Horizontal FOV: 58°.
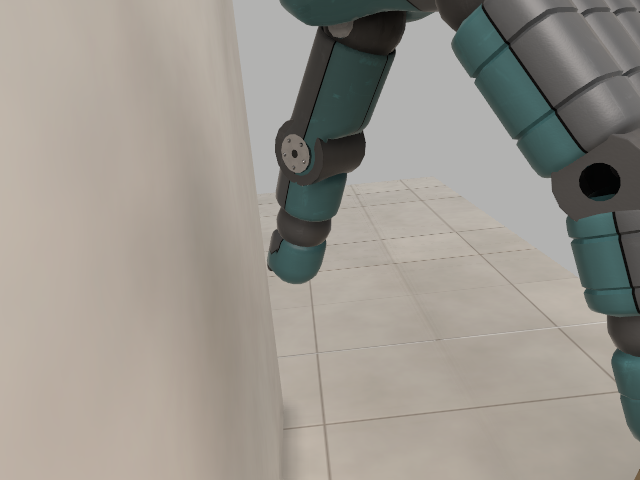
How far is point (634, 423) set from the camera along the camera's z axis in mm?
157

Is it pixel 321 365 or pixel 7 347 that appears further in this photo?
pixel 321 365

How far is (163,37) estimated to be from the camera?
390 mm

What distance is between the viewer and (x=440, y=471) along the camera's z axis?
960mm

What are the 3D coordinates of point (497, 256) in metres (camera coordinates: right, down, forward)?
(0.607, 0.056, 1.961)

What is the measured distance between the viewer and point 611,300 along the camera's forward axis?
5.89 inches

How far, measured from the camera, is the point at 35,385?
6.54 inches

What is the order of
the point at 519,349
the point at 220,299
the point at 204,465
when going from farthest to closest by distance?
the point at 519,349, the point at 220,299, the point at 204,465

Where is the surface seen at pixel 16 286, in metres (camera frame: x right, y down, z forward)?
(-0.085, 0.013, 0.161)

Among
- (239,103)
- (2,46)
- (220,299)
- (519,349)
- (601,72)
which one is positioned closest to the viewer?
(601,72)

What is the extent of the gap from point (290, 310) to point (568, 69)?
156.4 cm

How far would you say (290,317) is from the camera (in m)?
1.629

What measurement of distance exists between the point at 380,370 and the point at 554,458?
427 mm

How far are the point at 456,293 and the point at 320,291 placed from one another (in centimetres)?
41.6

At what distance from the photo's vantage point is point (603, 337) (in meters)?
1.348

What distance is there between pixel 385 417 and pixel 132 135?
0.949 m

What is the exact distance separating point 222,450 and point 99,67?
31.2 cm

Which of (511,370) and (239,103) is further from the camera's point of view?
(511,370)

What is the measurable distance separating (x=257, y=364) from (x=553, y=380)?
0.720m

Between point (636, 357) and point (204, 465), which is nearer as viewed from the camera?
point (636, 357)

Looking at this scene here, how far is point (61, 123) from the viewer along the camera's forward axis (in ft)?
0.669

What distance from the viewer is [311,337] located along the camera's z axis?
1.493 meters

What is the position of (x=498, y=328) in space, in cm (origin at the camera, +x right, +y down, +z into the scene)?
(44.9, 22.3, 144.3)
